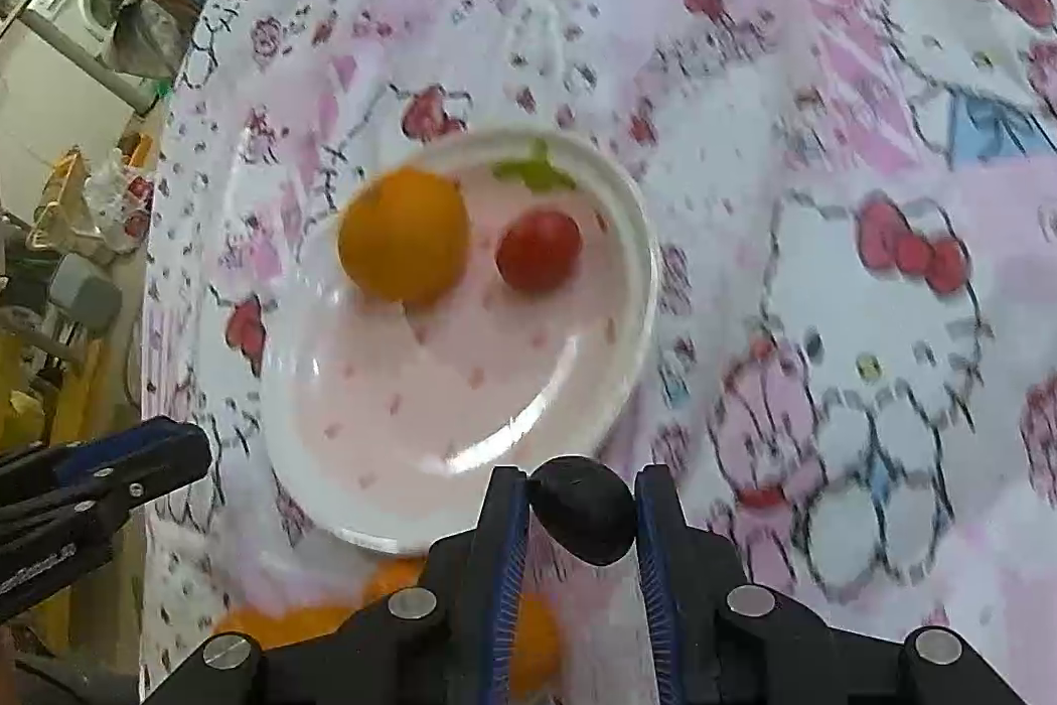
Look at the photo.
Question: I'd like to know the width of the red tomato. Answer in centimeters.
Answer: Roughly 3.3 centimetres.

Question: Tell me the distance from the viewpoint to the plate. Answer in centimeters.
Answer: About 27.4 centimetres.

